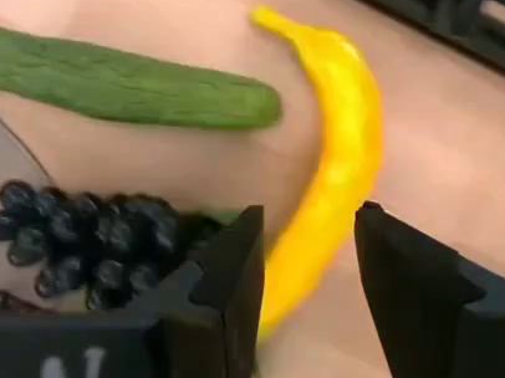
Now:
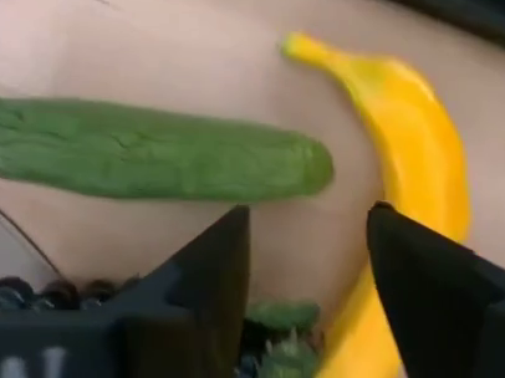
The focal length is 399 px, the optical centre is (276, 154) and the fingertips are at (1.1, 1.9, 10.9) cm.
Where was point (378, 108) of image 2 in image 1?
[321, 68]
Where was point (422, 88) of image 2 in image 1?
[354, 54]
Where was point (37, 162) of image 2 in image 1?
[52, 83]
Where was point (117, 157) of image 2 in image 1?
[116, 85]
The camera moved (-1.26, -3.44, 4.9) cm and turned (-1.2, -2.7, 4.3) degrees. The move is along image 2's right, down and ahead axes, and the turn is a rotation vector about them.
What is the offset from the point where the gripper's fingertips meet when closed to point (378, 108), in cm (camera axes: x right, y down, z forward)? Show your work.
In image 1: (321, 68)
Lens distortion: small
With the camera's turn undone = (321, 68) rotated by (1.2, 2.7, -4.3) degrees = (333, 55)
Parallax in y = 55 - 108 = -53 px
Pixels from centre = 55 - 154 = -99 px
Depth = (focal length * move down - pixels from centre * move ahead) / parallax = (399 * (-3.44) - (-99) * 4.9) / (-53) = (-1372.56 - (-485.1)) / (-53) = -887.46 / (-53) = 16.7 cm
Right of the camera = (x - centre x) * depth / focal length = (378 - 276) * 16.7 / 399 = 4.3 cm
Down from the camera = (y - centre y) * depth / focal length = (108 - 154) * 16.7 / 399 = -1.9 cm
From the fingertips = (right, down, depth) - fingertips = (4.3, -1.9, 16.7) - (1.1, 1.9, 10.9) = (3.2, -3.8, 5.8) cm
Would the fingertips close on that exact spot? no
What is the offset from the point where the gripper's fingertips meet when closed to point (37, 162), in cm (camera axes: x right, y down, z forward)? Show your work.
In image 1: (52, 83)
Lens distortion: small
With the camera's turn undone = (52, 83) rotated by (1.2, 2.7, -4.3) degrees = (71, 92)
Parallax in y = 92 - 162 = -70 px
Pixels from centre = 92 - 154 = -62 px
Depth = (focal length * move down - pixels from centre * move ahead) / parallax = (399 * (-3.44) - (-62) * 4.9) / (-70) = (-1372.56 - (-303.8)) / (-70) = -1068.76 / (-70) = 15.3 cm
Right of the camera = (x - centre x) * depth / focal length = (37 - 276) * 15.3 / 399 = -9.2 cm
Down from the camera = (y - centre y) * depth / focal length = (162 - 154) * 15.3 / 399 = 0.3 cm
From the fingertips = (right, down, depth) - fingertips = (-9.2, 0.3, 15.3) - (1.1, 1.9, 10.9) = (-10.3, -1.6, 4.4) cm
Would the fingertips close on that exact spot? no
